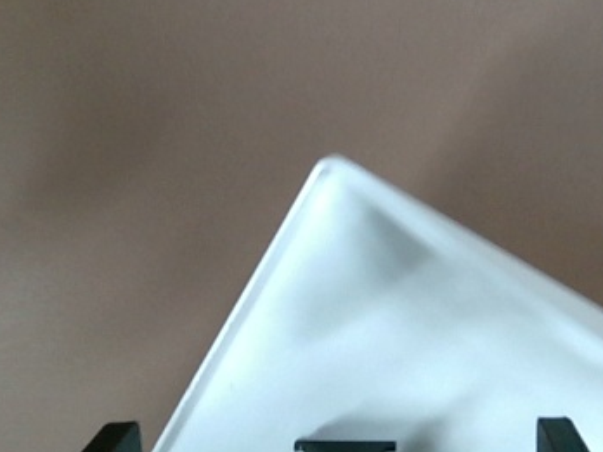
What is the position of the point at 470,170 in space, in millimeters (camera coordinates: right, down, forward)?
(85, -28, 331)

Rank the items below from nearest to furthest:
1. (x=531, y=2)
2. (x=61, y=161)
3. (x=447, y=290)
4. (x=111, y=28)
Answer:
(x=447, y=290) < (x=531, y=2) < (x=111, y=28) < (x=61, y=161)

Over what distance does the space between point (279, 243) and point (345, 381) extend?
49 millimetres

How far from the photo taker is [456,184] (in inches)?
13.13

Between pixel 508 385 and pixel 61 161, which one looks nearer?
pixel 508 385

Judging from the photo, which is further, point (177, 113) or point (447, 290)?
point (177, 113)

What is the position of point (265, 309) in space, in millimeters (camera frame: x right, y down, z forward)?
(-10, 25, 208)

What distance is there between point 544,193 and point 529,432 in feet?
0.508

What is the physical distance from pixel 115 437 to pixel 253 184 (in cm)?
21.1

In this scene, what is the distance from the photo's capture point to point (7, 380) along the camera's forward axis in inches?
15.68

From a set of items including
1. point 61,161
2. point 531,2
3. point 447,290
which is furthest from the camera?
point 61,161

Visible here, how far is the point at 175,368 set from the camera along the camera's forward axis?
0.382 m

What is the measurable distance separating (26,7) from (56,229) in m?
0.113

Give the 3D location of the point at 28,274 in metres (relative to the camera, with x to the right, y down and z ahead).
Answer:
(-0.144, 0.025, 0.379)

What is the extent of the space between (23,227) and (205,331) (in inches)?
4.32

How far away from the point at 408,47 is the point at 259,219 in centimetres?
11.5

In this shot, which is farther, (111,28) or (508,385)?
(111,28)

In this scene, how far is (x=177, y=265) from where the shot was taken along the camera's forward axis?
366mm

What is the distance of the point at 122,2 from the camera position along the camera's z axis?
13.09 inches

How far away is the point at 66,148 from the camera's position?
1.171ft

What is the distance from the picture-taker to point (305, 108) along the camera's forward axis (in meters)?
0.334

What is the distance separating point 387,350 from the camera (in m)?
0.206

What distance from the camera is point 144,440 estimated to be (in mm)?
398
